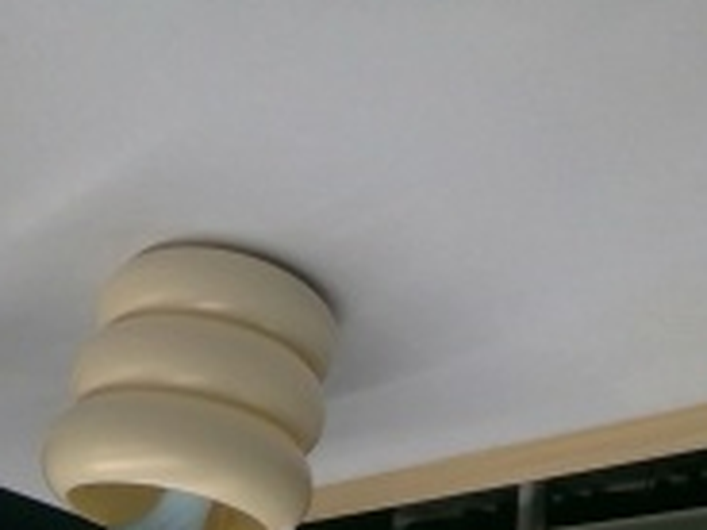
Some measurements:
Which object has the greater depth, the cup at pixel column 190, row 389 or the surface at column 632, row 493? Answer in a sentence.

The farther one is the surface at column 632, row 493.

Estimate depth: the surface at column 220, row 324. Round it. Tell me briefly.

Roughly 33 cm from the viewpoint.

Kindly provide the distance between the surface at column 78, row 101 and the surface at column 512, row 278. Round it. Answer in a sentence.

It's about 18 cm.

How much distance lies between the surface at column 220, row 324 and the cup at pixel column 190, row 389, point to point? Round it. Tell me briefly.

Looks like 3 cm.

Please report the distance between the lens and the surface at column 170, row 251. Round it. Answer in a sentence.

It's about 35 cm away.

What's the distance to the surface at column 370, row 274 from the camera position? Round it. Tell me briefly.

35 cm.

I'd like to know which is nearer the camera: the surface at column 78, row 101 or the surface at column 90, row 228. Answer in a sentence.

It looks like the surface at column 78, row 101 is nearer.

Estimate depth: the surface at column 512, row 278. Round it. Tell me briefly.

Depth: 34 cm.

